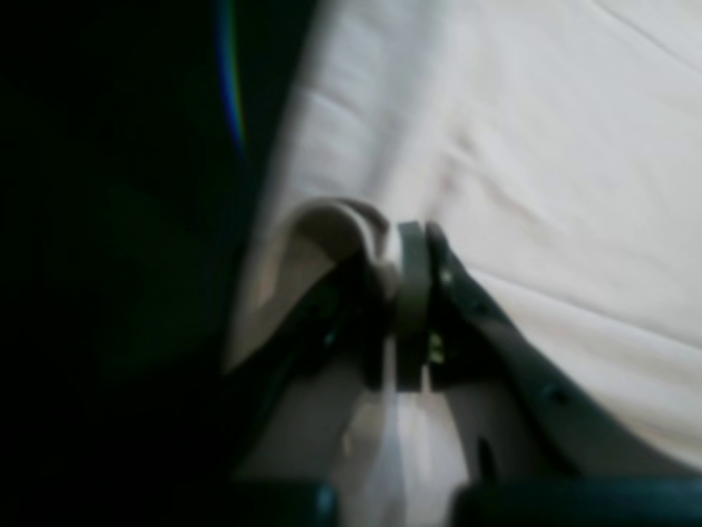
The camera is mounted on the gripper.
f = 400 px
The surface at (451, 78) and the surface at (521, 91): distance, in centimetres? Approx. 3.6 centimetres.
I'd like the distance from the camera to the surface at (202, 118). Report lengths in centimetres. Approx. 13.6 centimetres.
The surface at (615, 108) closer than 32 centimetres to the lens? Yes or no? Yes.
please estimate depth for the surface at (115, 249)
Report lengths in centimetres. Approx. 12.2 centimetres.
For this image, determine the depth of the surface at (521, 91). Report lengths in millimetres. Approx. 175 millimetres.
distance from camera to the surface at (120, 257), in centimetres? Approx. 12.1 centimetres.
